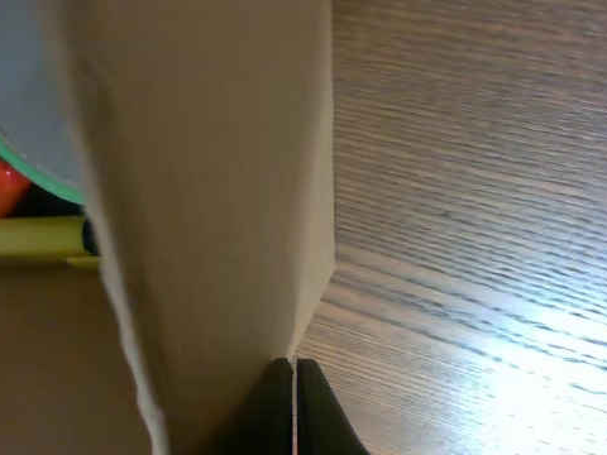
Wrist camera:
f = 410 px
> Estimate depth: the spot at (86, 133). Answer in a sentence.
Seen from the camera, the spot at (86, 133) lies at a depth of 112 millimetres.
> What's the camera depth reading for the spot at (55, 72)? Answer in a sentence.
In this image, the depth of the spot at (55, 72) is roughly 112 millimetres.
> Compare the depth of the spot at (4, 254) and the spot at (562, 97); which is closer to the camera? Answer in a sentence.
Of the two, the spot at (4, 254) and the spot at (562, 97), the one nearest the camera is the spot at (562, 97).
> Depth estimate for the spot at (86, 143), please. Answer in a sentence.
From where the picture was taken, the spot at (86, 143) is about 113 millimetres away.
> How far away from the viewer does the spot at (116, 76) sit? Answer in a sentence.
As far as I can tell, the spot at (116, 76) is 112 millimetres from the camera.
